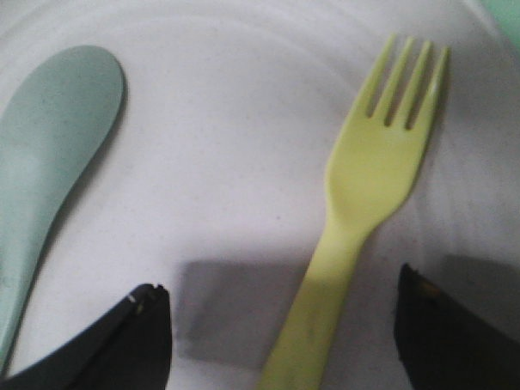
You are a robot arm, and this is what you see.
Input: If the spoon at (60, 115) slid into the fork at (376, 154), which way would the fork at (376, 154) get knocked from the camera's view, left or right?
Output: right
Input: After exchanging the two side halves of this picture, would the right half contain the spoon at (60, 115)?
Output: yes
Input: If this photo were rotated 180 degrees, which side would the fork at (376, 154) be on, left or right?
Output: left
